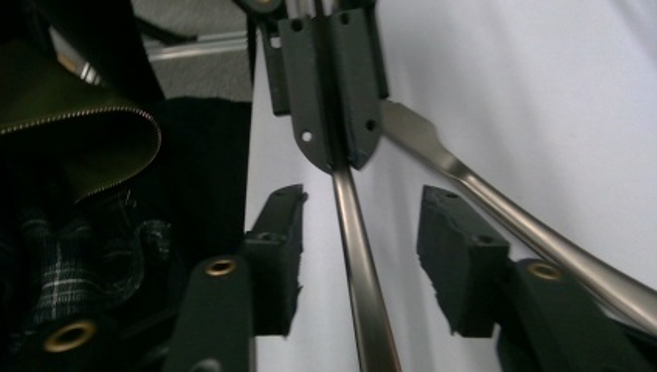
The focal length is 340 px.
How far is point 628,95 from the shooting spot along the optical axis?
0.598ft

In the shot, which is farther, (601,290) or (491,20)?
(491,20)

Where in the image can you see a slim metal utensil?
(364, 272)

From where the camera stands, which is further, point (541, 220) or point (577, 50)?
point (577, 50)

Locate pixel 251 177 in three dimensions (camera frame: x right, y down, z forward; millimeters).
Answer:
(-41, -5, 183)

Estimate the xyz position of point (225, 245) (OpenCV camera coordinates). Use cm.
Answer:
(-8.1, 4.7, 26.7)

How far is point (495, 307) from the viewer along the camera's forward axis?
0.067 meters

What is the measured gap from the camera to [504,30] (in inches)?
8.41

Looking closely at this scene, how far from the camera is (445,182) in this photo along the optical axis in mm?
170

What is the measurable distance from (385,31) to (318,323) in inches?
7.26

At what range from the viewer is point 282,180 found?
18.0 centimetres

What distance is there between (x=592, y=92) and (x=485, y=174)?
8.3 centimetres

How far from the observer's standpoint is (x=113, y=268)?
0.795 feet

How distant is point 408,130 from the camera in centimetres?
18.2

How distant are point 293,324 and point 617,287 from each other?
0.438 ft

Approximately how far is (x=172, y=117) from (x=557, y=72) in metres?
0.292

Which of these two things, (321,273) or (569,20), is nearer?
(321,273)

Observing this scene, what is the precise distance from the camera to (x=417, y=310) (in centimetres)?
14.4
